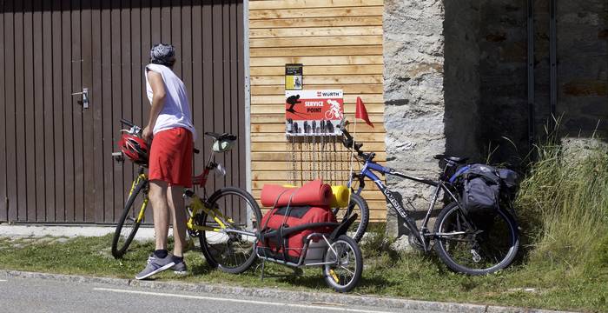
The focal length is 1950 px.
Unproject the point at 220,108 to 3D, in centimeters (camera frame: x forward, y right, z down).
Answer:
(1978, -85, -49)

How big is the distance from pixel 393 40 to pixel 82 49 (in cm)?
423

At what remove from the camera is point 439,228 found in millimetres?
15946

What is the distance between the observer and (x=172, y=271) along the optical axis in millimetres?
15800

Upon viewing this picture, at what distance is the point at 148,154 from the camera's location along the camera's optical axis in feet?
54.5

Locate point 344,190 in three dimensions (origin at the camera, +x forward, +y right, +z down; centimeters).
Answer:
(1529, 32, 27)

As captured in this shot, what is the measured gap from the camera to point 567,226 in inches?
641

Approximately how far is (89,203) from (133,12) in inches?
81.7

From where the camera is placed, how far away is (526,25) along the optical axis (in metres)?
19.1

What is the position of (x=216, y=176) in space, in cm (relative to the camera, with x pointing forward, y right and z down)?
(1983, -89, 21)

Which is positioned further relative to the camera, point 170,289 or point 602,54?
point 602,54

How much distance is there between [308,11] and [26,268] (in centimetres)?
411

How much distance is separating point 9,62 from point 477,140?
5196 mm

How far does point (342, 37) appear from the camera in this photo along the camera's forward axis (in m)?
18.7

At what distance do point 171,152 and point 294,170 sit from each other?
373 centimetres

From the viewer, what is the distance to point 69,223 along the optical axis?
2063 centimetres

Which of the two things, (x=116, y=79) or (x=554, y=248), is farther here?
(x=116, y=79)

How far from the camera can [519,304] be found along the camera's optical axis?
44.1ft

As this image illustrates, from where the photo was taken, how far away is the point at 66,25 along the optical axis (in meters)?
20.4

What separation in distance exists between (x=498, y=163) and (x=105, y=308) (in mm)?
6710

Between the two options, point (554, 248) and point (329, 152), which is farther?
point (329, 152)
